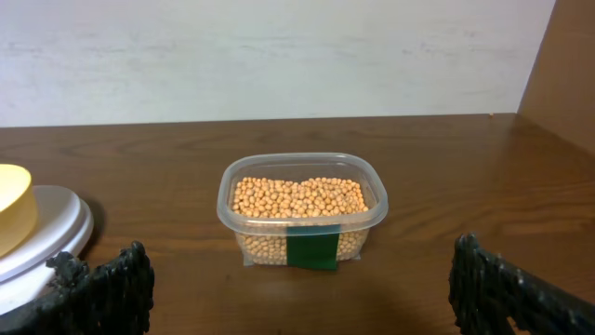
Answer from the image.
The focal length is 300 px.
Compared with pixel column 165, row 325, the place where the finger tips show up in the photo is higher.
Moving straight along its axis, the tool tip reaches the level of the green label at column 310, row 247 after 6 in.
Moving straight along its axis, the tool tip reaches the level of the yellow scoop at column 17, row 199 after 6 in.
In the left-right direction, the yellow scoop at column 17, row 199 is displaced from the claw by 9 in left.
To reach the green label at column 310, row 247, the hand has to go right.
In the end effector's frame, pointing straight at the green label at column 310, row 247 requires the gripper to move down.
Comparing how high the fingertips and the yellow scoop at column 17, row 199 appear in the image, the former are lower.
